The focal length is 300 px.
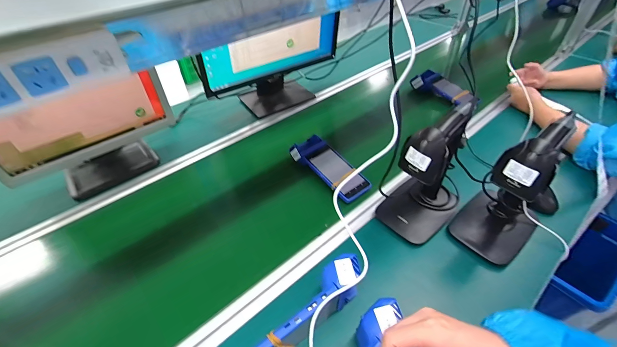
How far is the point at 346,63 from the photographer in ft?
3.58

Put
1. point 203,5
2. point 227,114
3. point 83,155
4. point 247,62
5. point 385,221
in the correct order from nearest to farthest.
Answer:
point 203,5
point 385,221
point 83,155
point 247,62
point 227,114

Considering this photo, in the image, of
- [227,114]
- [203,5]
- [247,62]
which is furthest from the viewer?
[227,114]

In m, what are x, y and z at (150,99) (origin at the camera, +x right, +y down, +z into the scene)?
(-0.396, -0.184, 0.739)

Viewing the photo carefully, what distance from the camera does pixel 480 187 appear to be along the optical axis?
617 millimetres

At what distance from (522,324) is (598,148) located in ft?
2.08

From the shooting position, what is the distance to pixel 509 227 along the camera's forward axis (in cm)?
59.0

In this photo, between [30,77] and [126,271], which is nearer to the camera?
[30,77]

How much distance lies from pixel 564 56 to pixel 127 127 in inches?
64.25

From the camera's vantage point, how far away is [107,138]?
73.1cm

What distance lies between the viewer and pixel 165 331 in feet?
3.48

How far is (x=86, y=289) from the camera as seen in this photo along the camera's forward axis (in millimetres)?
916

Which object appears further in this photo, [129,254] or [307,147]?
[129,254]

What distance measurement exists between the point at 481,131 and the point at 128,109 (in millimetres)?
1032

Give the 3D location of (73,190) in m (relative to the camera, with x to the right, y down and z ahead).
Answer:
(-0.577, 0.041, 0.725)

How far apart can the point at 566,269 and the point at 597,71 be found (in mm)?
608

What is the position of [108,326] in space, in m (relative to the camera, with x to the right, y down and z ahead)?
(-0.641, 0.489, 0.947)

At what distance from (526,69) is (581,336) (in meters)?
0.96

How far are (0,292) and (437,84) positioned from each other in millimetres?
1379

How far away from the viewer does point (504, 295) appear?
1.678 ft

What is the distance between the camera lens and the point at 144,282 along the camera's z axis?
1042 millimetres
